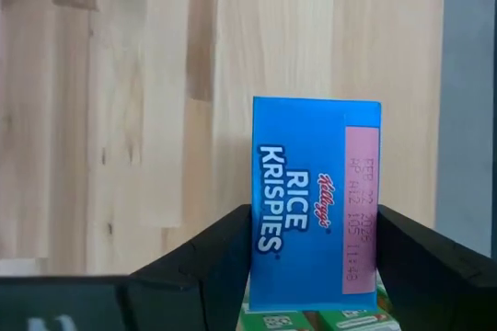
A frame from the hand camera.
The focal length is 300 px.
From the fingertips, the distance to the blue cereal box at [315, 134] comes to 3.1 cm.
